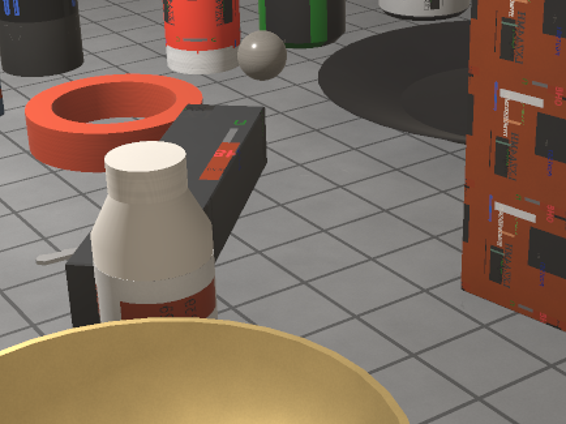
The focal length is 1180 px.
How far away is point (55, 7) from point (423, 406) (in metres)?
0.482

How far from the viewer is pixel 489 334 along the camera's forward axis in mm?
502

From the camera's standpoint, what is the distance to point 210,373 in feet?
1.395

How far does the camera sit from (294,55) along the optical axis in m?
0.870

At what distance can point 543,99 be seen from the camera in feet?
1.545

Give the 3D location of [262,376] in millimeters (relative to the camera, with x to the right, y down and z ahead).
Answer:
(-7, 58, 419)

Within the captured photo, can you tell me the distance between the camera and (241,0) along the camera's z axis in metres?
1.017

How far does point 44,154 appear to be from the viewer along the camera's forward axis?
68.9 cm

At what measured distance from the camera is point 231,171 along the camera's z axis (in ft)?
1.942

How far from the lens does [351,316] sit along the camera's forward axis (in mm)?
520

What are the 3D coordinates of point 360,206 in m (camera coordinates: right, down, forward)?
(0.041, -0.003, 0.624)
